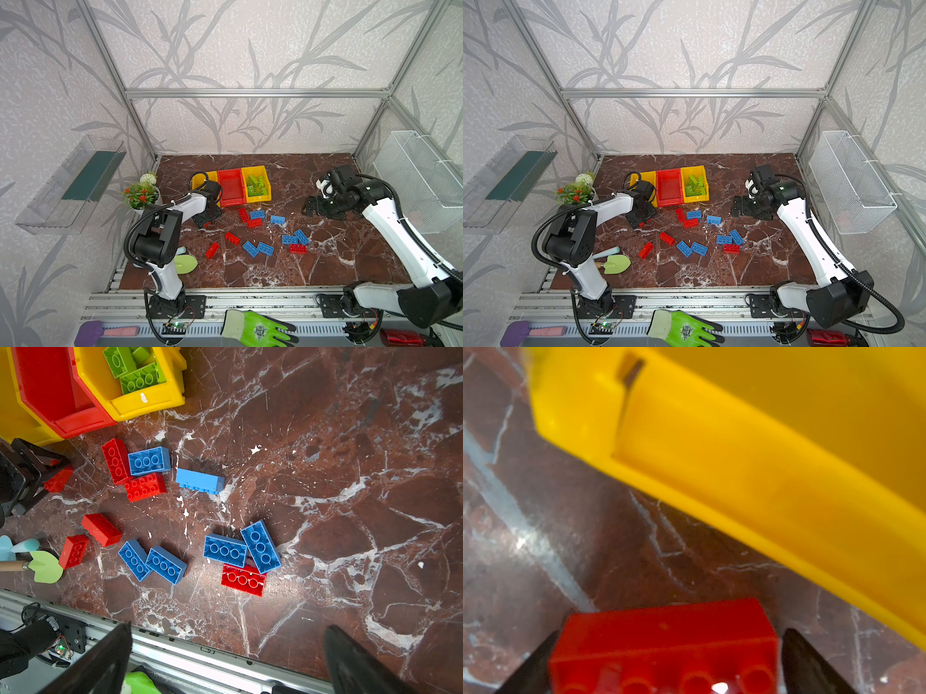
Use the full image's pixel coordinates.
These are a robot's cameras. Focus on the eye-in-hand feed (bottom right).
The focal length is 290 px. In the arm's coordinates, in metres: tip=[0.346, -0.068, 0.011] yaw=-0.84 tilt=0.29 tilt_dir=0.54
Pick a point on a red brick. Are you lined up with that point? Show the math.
Red brick: at (665, 675)
Going straight down, the gripper lands at: (671, 650)
Gap right in the picture ≈ -0.002 m
Gap up in the picture ≈ 0.007 m, after correcting for the viewing angle (in raw pixels, the point is below the landing spot)
Picture right, in the arm's axes = (cos(yaw), sin(yaw)) = (cos(-0.84), sin(-0.84)) = (0.667, -0.745)
Picture up, in the arm's axes = (-sin(yaw), cos(yaw)) = (0.745, 0.667)
Move = gap right × picture right + gap up × picture up = -0.002 × (0.667, -0.745) + 0.007 × (0.745, 0.667) = (0.004, 0.006) m
Goal = tip + move = (0.346, -0.068) + (0.004, 0.006) = (0.350, -0.062) m
Length of the move = √(0.004² + 0.006²) = 0.007 m
Lined up (within 0.02 m)? 0.007 < 0.02, so yes
